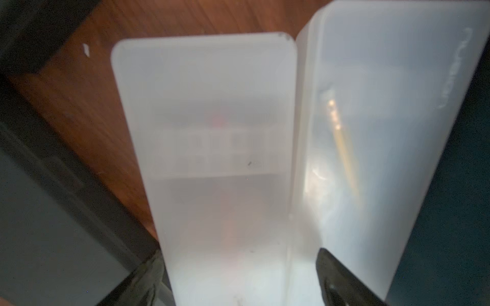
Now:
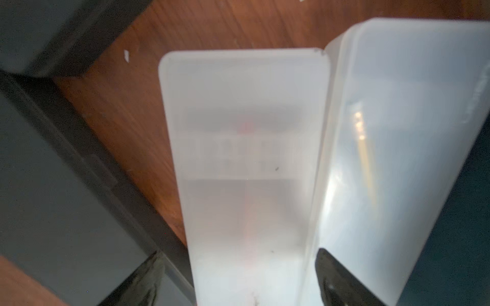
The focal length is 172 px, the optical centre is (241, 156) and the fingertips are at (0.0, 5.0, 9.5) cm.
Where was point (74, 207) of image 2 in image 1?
[34, 214]
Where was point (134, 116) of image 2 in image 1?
[101, 114]
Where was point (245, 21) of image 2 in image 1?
[211, 9]
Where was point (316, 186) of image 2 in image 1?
[293, 180]
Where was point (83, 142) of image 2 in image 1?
[42, 143]
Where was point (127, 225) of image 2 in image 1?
[97, 231]
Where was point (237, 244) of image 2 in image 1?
[218, 245]
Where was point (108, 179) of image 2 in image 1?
[71, 183]
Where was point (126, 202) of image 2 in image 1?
[95, 206]
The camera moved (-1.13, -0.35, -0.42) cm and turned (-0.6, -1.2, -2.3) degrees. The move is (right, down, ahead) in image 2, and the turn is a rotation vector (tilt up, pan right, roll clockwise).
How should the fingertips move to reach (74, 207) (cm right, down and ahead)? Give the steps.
In image 1: (34, 214)
Lens distortion: small
With the camera's turn undone = (34, 214) rotated by (0.6, 1.2, 2.3) degrees = (41, 203)
Disparity in x = 41 - 74 = -33 px
Pixels from centre = 41 - 241 = -200 px
Depth = (focal length * move right - pixels from centre * move ahead) / disparity = (172 * (-1.13) - (-200) * (-0.42)) / (-33) = (-194.36 - 84) / (-33) = -278.36 / (-33) = 8.4 cm
Right of the camera: about -8.2 cm
Down from the camera: about 2.3 cm
From the fingertips = (right, down, depth) - fingertips = (-8.2, 2.3, 8.4) - (0.0, 5.0, 9.5) = (-8.2, -2.7, -1.1) cm
Between the fingers? no
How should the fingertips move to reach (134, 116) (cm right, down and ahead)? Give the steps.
In image 1: (101, 114)
Lens distortion: small
With the camera's turn undone = (101, 114) rotated by (0.6, 1.2, 2.3) degrees = (108, 107)
Disparity in x = 108 - 134 = -26 px
Pixels from centre = 108 - 241 = -133 px
Depth = (focal length * move right - pixels from centre * move ahead) / disparity = (172 * (-1.13) - (-133) * (-0.42)) / (-26) = (-194.36 - 55.86) / (-26) = -250.22 / (-26) = 9.6 cm
Right of the camera = (x - centre x) * depth / focal length = (134 - 241) * 9.6 / 172 = -6.0 cm
Down from the camera = (y - centre y) * depth / focal length = (116 - 156) * 9.6 / 172 = -2.2 cm
From the fingertips = (right, down, depth) - fingertips = (-6.0, -2.2, 9.6) - (0.0, 5.0, 9.5) = (-6.0, -7.2, 0.1) cm
Between the fingers? no
